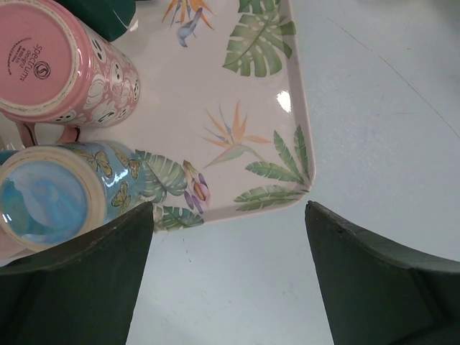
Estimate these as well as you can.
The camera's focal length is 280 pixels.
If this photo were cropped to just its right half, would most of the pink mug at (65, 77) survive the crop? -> No.
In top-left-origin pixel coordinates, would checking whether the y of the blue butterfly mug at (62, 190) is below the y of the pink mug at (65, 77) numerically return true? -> No.
